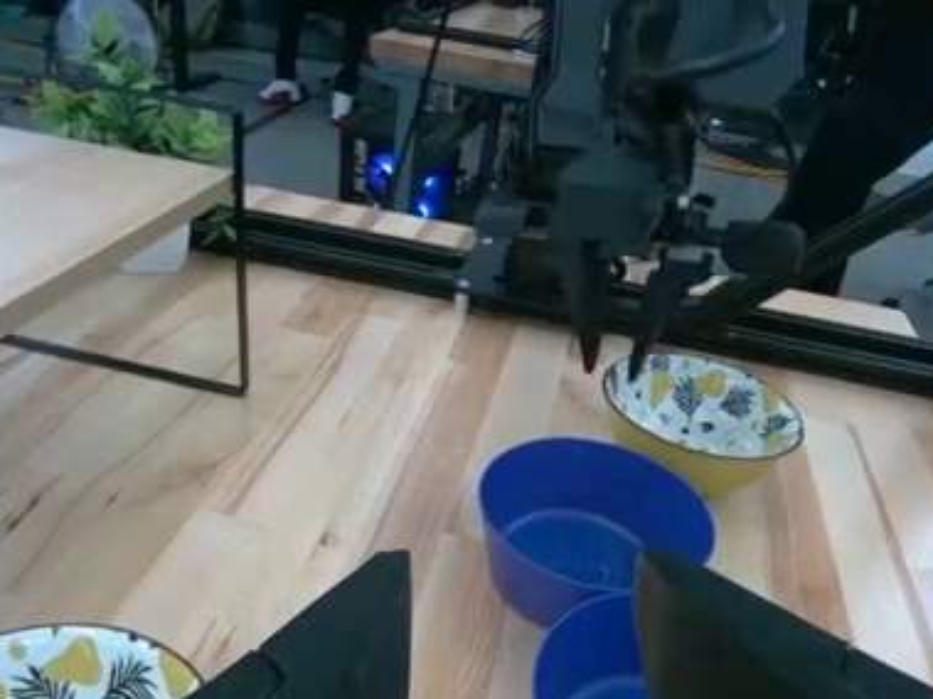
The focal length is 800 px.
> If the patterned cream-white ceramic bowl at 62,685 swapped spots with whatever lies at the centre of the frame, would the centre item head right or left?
left
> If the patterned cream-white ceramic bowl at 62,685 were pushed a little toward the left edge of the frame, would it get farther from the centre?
yes
